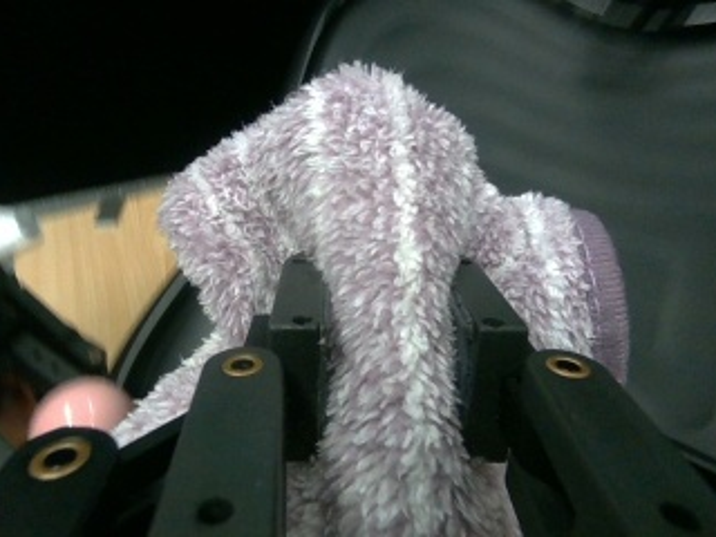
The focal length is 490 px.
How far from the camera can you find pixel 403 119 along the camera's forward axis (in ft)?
0.344

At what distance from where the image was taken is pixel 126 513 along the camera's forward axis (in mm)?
58

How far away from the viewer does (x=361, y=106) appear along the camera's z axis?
0.108 metres

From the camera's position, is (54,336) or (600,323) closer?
(600,323)

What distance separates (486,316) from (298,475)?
0.040 m

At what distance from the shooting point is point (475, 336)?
0.257 ft

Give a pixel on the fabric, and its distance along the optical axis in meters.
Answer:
(392, 278), 0.088 meters

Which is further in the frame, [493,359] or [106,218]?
[106,218]

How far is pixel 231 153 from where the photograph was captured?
0.115m

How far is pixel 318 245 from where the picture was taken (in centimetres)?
9.6

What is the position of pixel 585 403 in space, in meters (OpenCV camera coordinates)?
(0.028, 0.017, 0.063)

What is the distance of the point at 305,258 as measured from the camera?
0.099 meters

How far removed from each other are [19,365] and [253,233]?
169 mm

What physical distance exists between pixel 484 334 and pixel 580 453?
24 millimetres

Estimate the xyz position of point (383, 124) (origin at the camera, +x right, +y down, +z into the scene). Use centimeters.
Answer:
(0.5, -3.0, 10.3)

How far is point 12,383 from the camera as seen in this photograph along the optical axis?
21.0cm

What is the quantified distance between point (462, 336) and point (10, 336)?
0.207m

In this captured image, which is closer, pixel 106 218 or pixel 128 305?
pixel 128 305

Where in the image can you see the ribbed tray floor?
(705,224)
